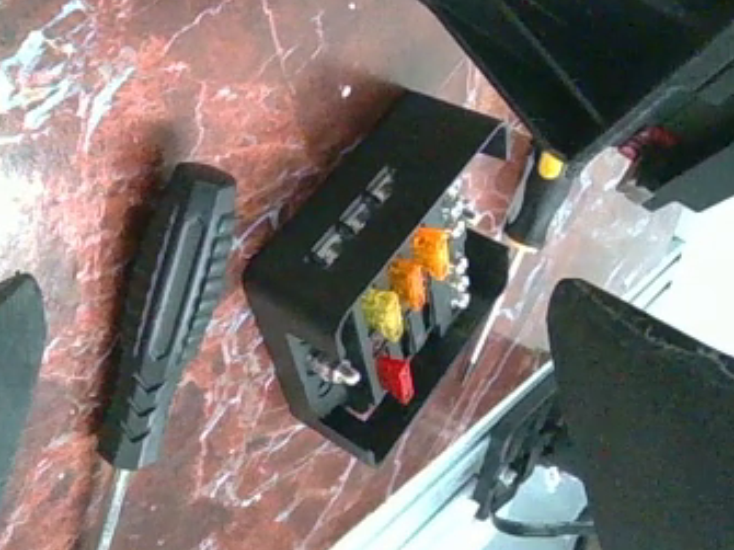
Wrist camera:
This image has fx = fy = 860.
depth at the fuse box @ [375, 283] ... 240 millimeters
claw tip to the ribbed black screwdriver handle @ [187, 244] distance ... 37 millimeters
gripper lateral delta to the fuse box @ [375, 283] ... 28 millimeters to the right
